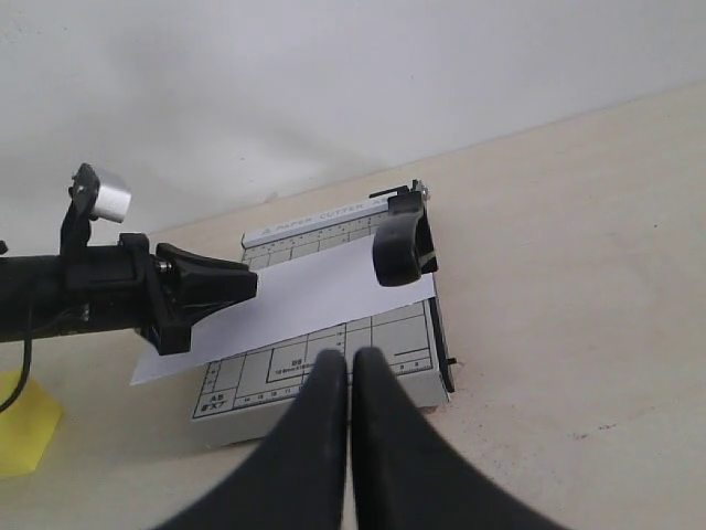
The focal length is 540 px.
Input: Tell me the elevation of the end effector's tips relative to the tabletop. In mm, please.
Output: 213 millimetres.
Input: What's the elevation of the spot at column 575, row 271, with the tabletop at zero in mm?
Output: 0 millimetres.
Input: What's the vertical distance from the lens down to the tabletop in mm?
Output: 302 millimetres.
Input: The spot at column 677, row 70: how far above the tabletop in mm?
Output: 20 millimetres.
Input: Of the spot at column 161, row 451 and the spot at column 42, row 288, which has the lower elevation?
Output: The spot at column 161, row 451.
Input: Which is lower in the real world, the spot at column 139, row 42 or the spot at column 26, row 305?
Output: The spot at column 26, row 305.
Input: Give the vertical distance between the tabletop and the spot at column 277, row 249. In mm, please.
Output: 36 millimetres.
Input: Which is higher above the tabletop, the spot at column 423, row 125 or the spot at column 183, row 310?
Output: The spot at column 183, row 310.
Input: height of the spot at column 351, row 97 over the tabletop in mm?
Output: 97 millimetres.
